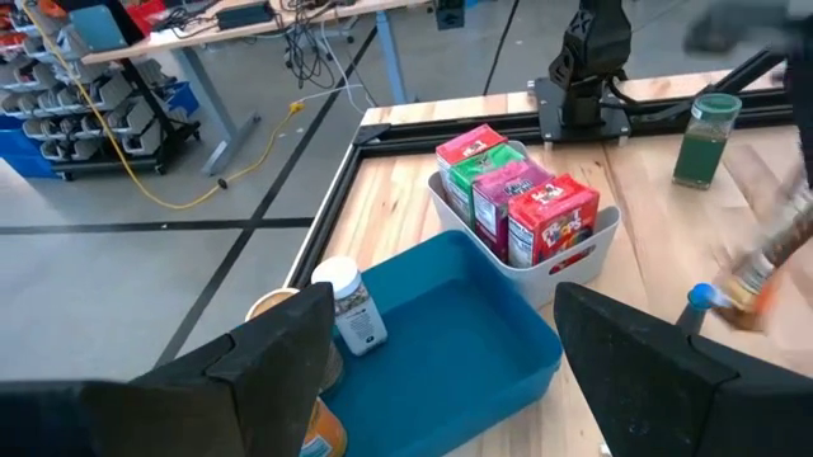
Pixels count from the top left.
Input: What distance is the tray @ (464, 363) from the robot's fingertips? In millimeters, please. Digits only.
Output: 325
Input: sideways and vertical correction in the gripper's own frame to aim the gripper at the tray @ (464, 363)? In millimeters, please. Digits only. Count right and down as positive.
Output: 43, 208
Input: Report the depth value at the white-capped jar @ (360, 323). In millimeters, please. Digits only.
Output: 404
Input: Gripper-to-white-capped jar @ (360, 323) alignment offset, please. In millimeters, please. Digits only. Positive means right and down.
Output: -60, 166
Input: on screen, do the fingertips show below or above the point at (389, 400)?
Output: above
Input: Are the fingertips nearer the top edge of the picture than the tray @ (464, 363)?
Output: yes
